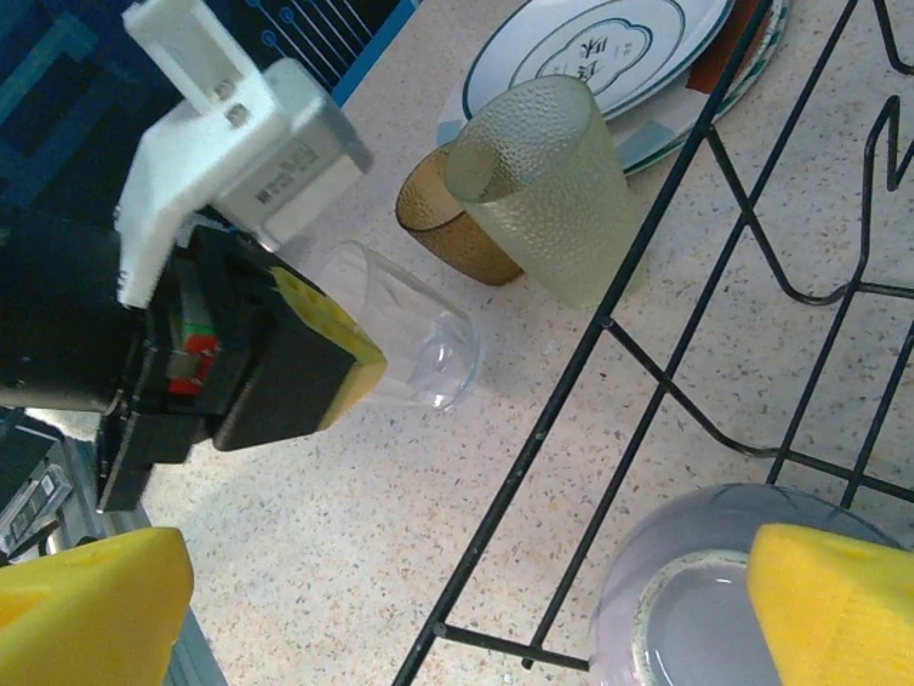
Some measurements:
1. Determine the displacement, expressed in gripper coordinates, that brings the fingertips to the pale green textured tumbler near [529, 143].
right by 3.2 cm, then up by 4.1 cm, then forward by 22.1 cm
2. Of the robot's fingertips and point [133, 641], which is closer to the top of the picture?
the robot's fingertips
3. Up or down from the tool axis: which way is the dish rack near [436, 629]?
down
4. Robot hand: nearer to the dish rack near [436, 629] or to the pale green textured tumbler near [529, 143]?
the dish rack
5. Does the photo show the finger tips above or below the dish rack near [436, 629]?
above
